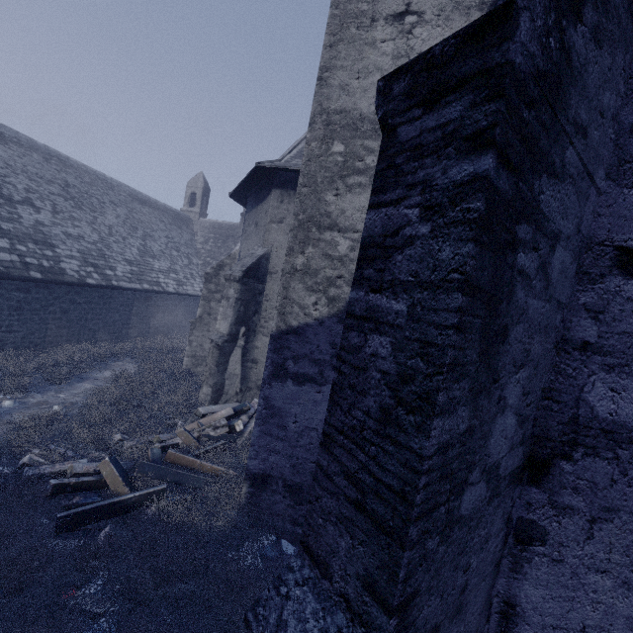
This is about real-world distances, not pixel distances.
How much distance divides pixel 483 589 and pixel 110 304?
620 inches

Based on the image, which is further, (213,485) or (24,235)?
(24,235)

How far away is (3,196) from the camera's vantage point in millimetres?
11750

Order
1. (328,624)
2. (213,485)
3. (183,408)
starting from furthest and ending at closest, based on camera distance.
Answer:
(183,408) > (213,485) > (328,624)

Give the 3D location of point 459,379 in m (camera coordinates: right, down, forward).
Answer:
(0.59, 0.26, 1.32)

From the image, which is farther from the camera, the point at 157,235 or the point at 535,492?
the point at 157,235

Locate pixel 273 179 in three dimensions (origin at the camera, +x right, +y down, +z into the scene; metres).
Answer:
(-1.30, -4.13, 9.54)

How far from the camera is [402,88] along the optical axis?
1.55m

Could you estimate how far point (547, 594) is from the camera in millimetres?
2113

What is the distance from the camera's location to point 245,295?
8961 mm

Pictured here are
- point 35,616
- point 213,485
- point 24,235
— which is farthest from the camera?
point 24,235

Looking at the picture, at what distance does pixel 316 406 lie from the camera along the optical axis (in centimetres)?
485

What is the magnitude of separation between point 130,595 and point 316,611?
321cm

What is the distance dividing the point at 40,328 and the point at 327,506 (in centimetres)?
1379

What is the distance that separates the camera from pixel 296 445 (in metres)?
4.91

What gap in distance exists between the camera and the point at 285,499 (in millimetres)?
4934

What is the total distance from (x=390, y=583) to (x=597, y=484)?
5.65ft

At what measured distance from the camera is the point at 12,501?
4.30 metres

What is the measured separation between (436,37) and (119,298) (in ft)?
48.4

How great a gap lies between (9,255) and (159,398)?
7272 millimetres

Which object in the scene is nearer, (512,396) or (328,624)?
(328,624)

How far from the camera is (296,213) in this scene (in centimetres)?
497

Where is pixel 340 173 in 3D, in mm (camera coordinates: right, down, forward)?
(370, -2180, 4828)
